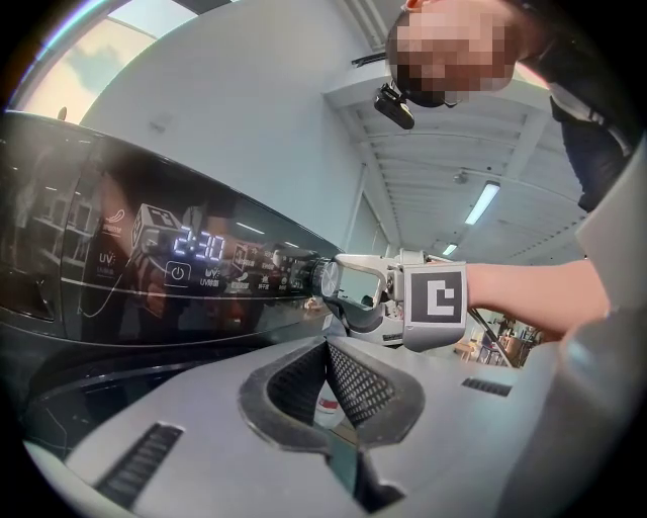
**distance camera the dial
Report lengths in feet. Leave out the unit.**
0.7

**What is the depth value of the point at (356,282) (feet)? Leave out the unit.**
10.8

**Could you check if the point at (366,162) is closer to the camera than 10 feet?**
yep

